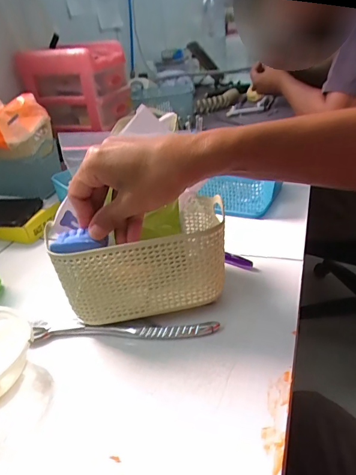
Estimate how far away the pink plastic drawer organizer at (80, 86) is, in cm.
80.2
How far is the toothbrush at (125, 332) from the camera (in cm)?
37.6
